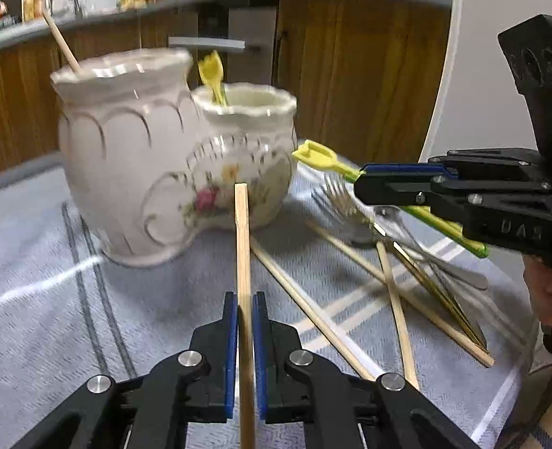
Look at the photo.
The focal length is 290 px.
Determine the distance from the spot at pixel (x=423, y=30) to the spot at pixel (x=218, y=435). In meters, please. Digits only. 0.541
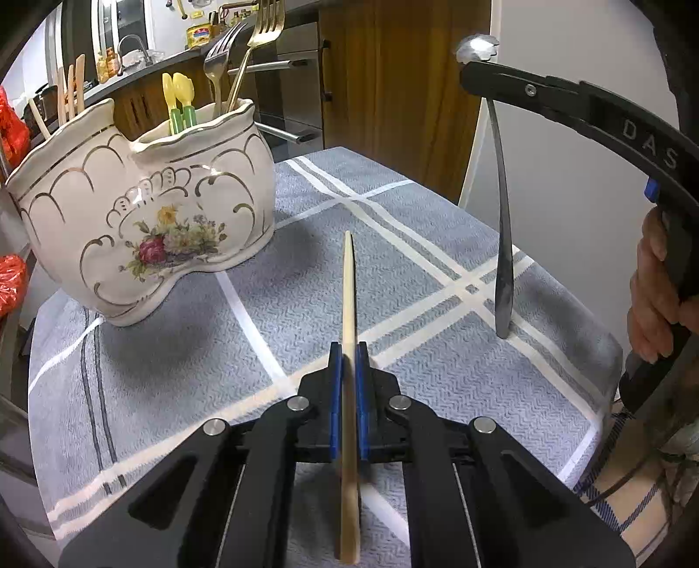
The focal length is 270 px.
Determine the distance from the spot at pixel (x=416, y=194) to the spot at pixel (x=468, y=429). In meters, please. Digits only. 0.203
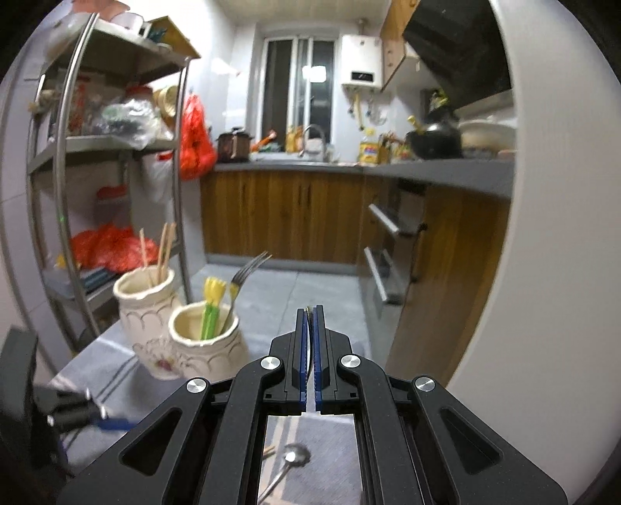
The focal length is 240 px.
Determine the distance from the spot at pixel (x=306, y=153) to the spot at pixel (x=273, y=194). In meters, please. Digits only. 0.574
